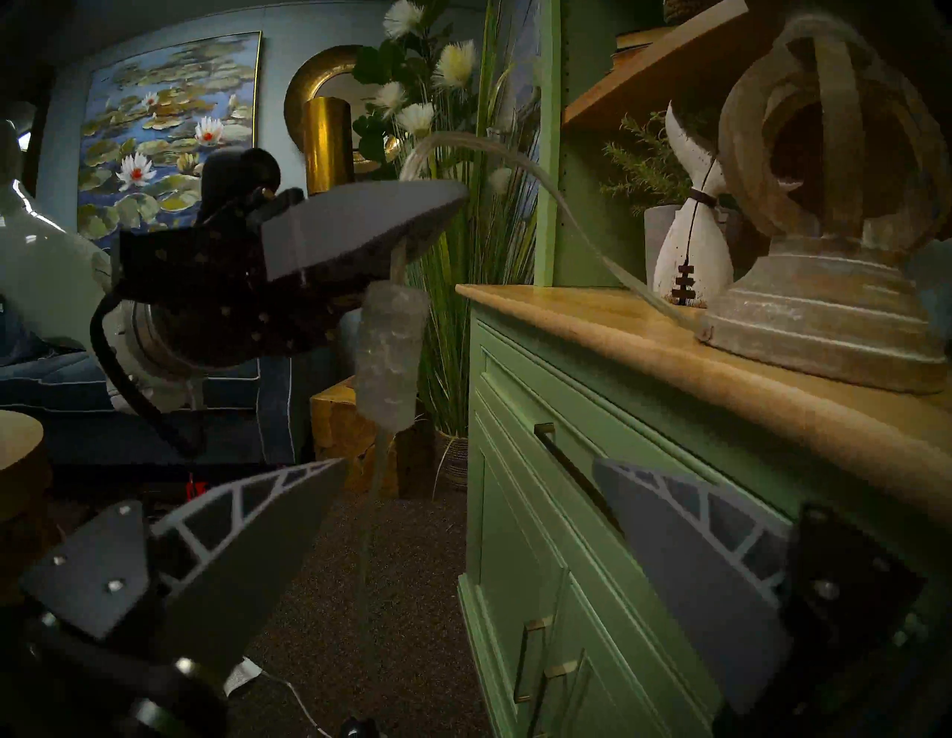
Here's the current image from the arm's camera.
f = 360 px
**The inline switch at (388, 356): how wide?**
About 1.1 inches.

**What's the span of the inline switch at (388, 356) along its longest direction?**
About 2.4 inches, I think.

